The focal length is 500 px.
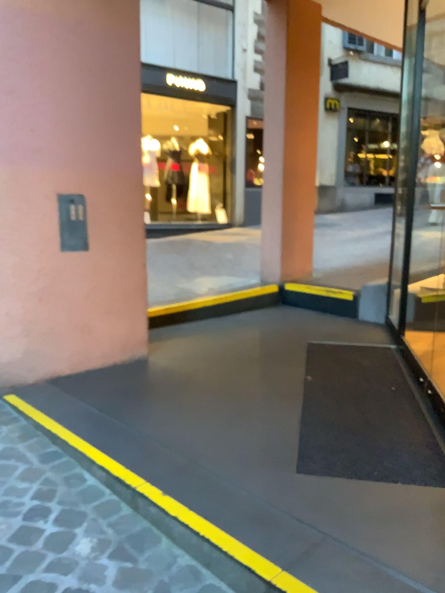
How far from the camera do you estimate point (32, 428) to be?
2.21 meters

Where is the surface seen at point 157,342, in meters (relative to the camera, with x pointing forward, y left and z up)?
(3.44, 0.44, -0.37)

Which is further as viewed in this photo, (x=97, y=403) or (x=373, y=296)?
(x=373, y=296)

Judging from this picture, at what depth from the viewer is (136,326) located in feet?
10.0

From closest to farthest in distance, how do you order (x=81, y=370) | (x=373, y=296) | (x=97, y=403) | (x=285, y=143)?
(x=97, y=403), (x=81, y=370), (x=373, y=296), (x=285, y=143)

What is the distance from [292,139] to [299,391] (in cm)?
302

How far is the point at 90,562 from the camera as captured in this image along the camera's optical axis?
1.46 meters

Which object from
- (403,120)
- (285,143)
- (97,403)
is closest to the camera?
(97,403)

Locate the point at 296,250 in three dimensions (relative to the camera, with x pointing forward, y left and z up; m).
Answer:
(4.98, -0.75, 0.40)

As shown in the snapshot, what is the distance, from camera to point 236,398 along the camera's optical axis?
246 centimetres

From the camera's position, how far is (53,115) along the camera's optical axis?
8.43 feet

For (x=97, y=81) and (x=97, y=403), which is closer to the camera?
(x=97, y=403)

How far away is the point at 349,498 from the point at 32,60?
2.42 meters

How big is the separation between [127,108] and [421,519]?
8.00 ft

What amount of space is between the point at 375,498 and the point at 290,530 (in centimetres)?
35

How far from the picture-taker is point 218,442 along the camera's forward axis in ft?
6.55

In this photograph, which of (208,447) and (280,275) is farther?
(280,275)

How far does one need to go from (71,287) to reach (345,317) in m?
2.38

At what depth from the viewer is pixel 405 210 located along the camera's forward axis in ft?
10.9

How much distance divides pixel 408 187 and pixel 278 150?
1.87 meters

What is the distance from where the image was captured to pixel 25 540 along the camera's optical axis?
1562 millimetres

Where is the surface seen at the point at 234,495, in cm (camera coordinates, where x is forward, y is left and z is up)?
(163, -4, -67)

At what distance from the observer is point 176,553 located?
1492 millimetres
